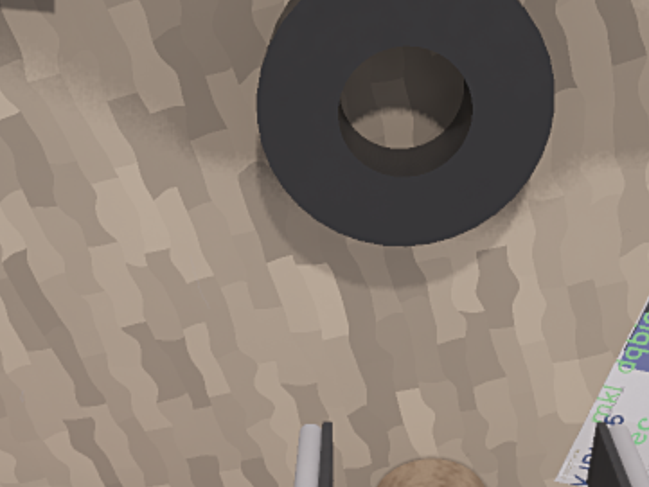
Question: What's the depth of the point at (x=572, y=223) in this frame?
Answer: 241 millimeters

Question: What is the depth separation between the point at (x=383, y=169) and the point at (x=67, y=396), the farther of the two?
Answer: 56 millimeters

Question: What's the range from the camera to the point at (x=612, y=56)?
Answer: 220 millimeters

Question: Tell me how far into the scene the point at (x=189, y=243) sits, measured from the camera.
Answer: 248 millimeters

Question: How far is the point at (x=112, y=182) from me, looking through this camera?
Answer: 240 millimeters

